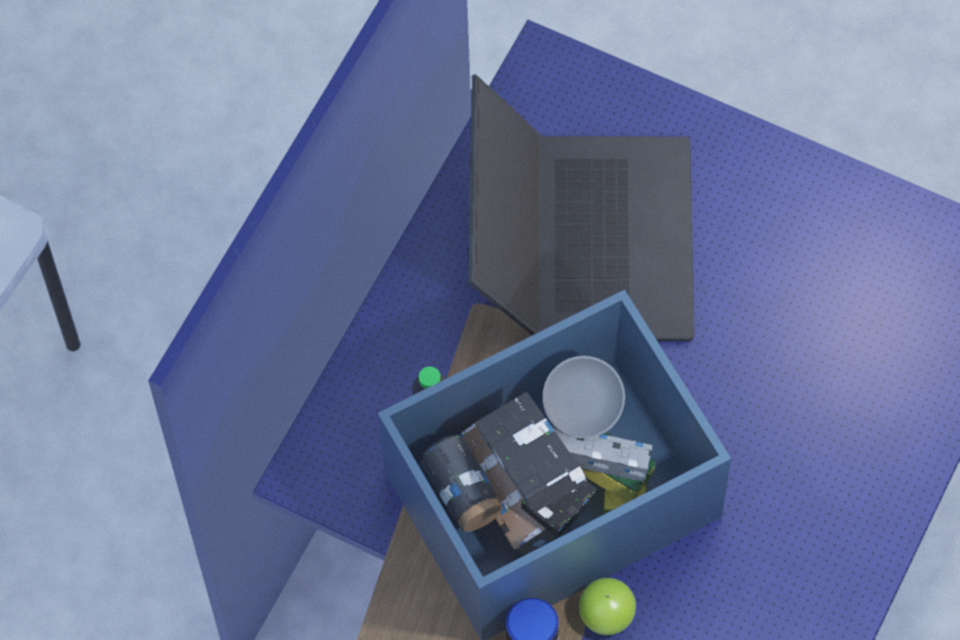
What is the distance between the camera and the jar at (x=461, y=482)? 4.27 m
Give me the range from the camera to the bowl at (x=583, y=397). 4.32 m
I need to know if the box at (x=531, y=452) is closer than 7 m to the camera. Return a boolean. true
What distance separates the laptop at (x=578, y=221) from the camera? 4.59 m
